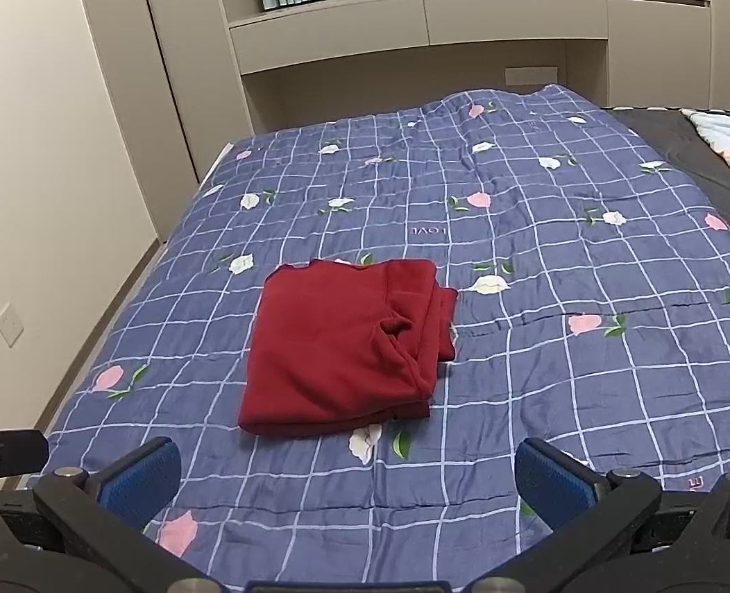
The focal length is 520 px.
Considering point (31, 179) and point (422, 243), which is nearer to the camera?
point (422, 243)

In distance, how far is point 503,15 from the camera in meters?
1.58

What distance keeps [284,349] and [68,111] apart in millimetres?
1559

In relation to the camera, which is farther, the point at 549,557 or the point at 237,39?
the point at 237,39

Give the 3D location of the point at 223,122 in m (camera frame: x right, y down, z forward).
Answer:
(-0.535, -0.668, 1.850)

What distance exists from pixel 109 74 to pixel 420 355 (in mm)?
1866

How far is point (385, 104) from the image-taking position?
2.16 meters

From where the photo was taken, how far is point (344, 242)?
0.81 metres

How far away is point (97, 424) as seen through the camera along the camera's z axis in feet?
1.77

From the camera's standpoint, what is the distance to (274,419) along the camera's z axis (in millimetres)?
481

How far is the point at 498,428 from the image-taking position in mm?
477

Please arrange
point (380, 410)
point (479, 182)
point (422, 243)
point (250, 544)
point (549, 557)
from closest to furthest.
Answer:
point (549, 557) → point (250, 544) → point (380, 410) → point (422, 243) → point (479, 182)

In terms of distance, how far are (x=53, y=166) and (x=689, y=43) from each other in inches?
91.83

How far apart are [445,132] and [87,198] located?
49.71 inches

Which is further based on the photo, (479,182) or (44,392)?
(44,392)

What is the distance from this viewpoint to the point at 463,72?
2.11 m

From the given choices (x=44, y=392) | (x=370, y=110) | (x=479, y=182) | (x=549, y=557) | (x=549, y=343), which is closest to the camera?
(x=549, y=557)

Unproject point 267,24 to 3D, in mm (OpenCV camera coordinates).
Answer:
(-336, -965, 1635)

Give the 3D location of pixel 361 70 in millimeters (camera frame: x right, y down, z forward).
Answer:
(-11, -960, 2056)

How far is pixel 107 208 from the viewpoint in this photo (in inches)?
69.41

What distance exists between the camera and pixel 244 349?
24.95 inches

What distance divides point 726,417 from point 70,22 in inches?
83.49

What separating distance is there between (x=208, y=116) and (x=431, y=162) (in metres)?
1.15
